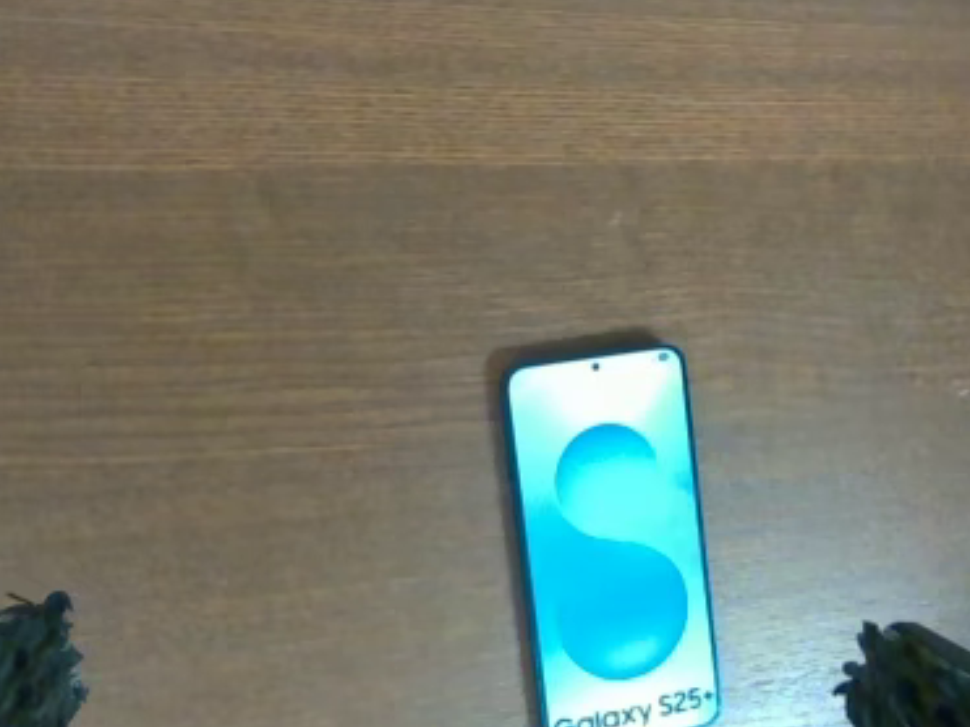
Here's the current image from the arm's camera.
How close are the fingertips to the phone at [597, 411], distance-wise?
239 millimeters
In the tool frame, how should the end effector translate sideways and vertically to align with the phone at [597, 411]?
right: 46 millimeters and down: 91 millimeters
